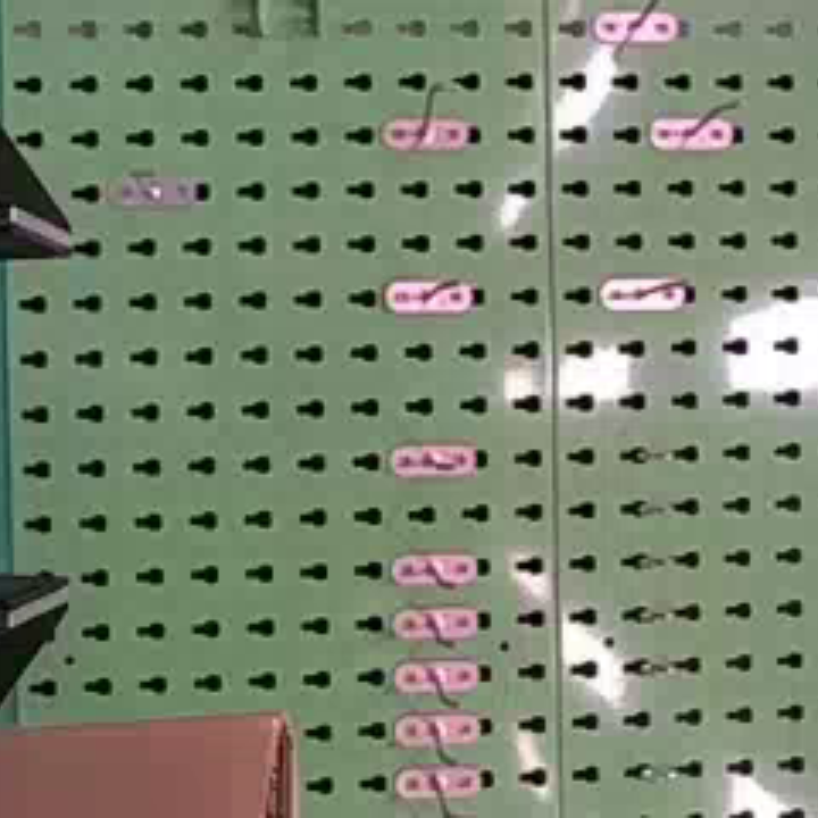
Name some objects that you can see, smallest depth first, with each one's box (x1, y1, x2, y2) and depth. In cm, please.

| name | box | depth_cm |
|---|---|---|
| purple pegboard hook | [112, 174, 204, 208] | 73.3 |
| pink pegboard hook | [382, 82, 474, 153] | 74.3 |
| pink pegboard hook | [385, 279, 477, 317] | 74.5 |
| pink pegboard hook | [392, 443, 477, 481] | 74.8 |
| pink pegboard hook | [392, 556, 481, 590] | 74.9 |
| pink pegboard hook | [392, 607, 481, 644] | 75.1 |
| pink pegboard hook | [395, 712, 481, 750] | 75.1 |
| pink pegboard hook | [395, 767, 484, 801] | 75.1 |
| pink pegboard hook | [395, 658, 481, 706] | 75.2 |
| pink pegboard hook | [600, 279, 692, 314] | 75.4 |
| pink pegboard hook | [651, 102, 740, 153] | 75.4 |

